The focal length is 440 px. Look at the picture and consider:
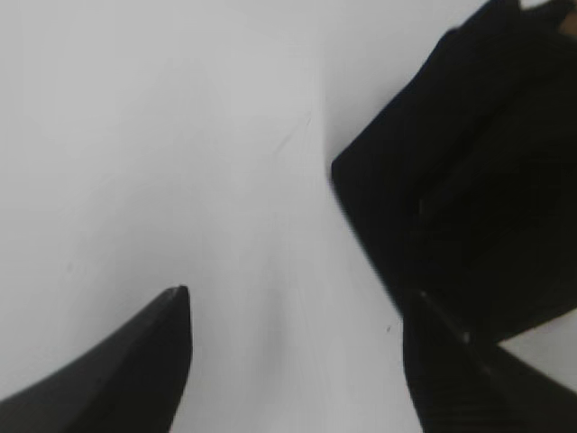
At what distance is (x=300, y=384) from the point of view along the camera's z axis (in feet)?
0.872

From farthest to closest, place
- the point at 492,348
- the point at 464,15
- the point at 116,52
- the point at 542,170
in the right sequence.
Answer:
the point at 464,15 → the point at 116,52 → the point at 542,170 → the point at 492,348

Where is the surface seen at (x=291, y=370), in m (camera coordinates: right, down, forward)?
(0.002, 0.101, 0.268)

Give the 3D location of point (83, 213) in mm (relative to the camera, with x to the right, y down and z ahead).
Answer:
(-131, 7, 285)

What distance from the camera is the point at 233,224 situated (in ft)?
0.974

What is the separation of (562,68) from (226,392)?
0.755ft

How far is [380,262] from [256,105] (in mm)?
147

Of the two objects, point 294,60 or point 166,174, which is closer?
point 166,174

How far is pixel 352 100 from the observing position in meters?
0.350

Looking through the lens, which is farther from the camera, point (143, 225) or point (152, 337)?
point (143, 225)

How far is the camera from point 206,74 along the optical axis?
1.114 feet

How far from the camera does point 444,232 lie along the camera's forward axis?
9.37 inches

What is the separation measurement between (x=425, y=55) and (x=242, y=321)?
265 millimetres

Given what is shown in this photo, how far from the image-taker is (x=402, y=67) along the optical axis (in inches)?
14.53

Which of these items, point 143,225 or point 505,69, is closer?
point 505,69

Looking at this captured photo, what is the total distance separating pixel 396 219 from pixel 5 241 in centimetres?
23.7

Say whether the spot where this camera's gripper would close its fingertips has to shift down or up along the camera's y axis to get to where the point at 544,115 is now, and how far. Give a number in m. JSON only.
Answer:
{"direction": "up", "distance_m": 0.065}

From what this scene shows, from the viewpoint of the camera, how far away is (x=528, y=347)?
0.965ft

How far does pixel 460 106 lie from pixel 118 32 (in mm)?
264

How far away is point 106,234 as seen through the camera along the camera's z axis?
0.282 metres

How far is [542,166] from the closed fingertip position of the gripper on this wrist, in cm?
12.6

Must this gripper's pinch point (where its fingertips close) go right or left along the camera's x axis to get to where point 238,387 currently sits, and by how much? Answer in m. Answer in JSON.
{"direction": "left", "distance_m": 0.031}

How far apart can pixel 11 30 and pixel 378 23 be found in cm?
28.9

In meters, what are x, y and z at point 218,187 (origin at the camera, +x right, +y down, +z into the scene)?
(-0.048, -0.010, 0.305)

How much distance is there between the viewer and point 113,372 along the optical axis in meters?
0.078

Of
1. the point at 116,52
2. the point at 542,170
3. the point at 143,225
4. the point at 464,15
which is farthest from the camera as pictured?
the point at 464,15

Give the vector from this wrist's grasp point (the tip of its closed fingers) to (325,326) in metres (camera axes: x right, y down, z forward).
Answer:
(0.021, 0.047, 0.160)
